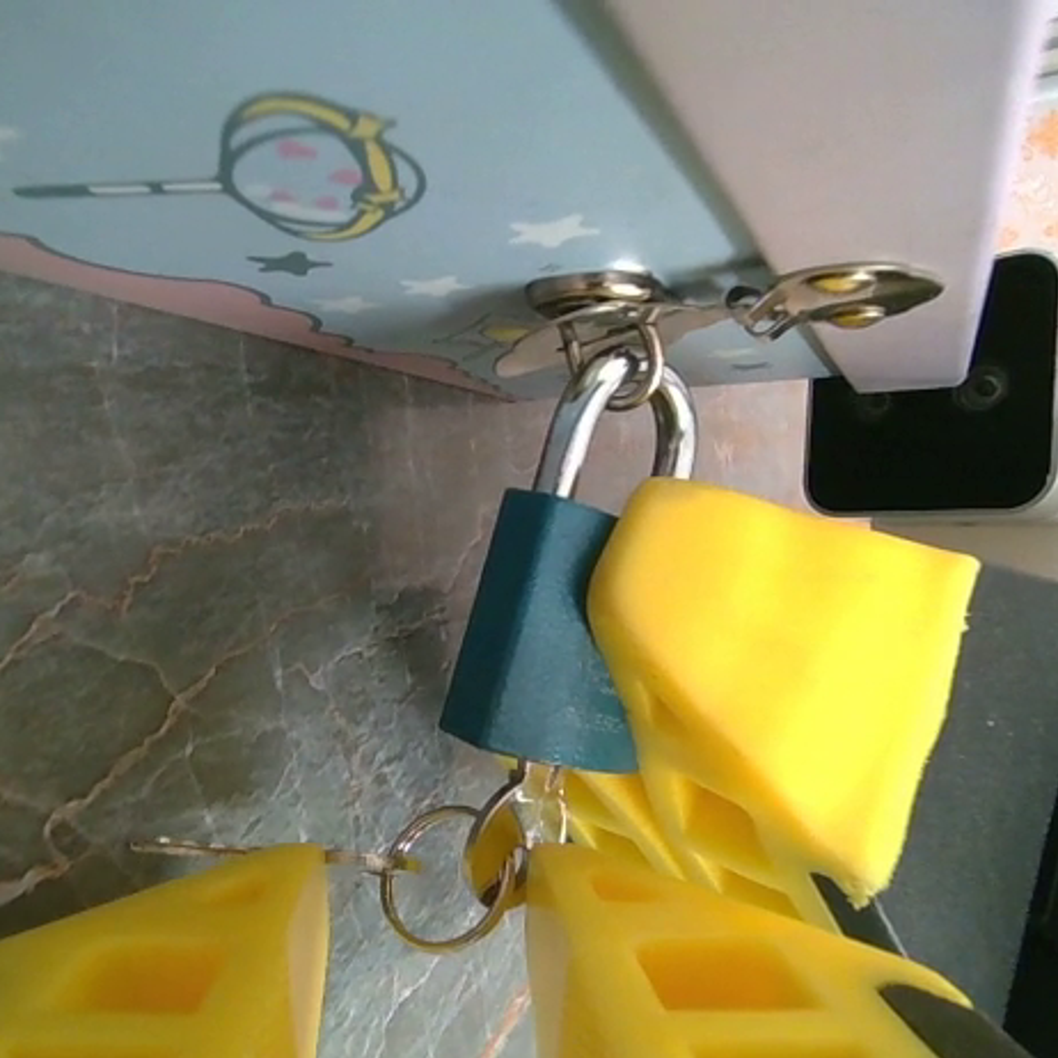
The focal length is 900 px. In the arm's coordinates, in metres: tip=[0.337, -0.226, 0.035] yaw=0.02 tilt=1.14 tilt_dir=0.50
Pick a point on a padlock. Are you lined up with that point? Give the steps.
Padlock: at (532, 624)
Spot straight below the gripper: (426, 885)
Error right in the image ≈ -0.005 m (measured parallel to the ground, though from here the point appears right of the landing spot)
Error up in the image ≈ 0.028 m
Image right, in the arm's axes = (cos(yaw), sin(yaw)) = (cos(0.02), sin(0.02)) = (1.000, 0.020)
Image up, in the arm's axes = (-sin(yaw), cos(yaw)) = (-0.020, 1.000)
Move = error right · image right + error up · image up = -0.005 · (1.000, 0.020) + 0.028 · (-0.020, 1.000) = (-0.006, 0.028) m
Goal = tip + move = (0.337, -0.226) + (-0.006, 0.028) = (0.331, -0.198) m
Length of the move = √((-0.006)² + 0.028²) = 0.029 m
Lined up (within 0.02 m)? 0.029 ≥ 0.02, so no
